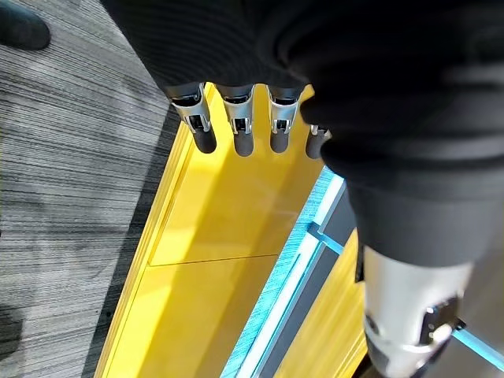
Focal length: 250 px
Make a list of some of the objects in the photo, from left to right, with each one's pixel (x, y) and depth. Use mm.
1. black rounded object: [20, 27], 426 mm
2. yellow cabinet: [218, 223], 638 mm

